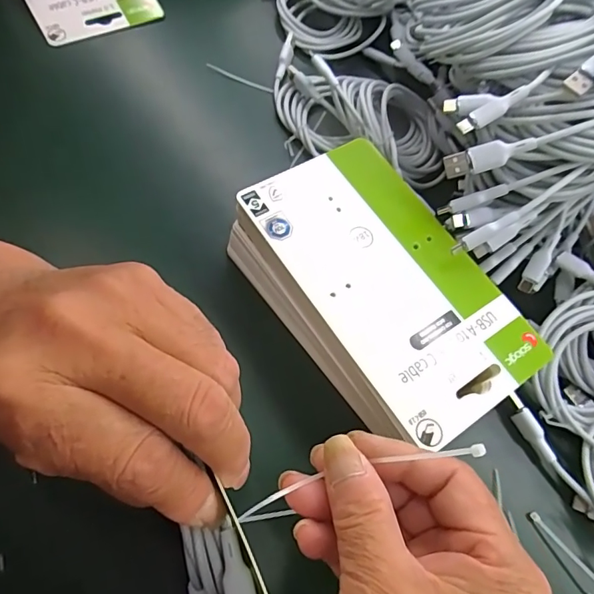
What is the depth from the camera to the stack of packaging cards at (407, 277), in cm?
29.0
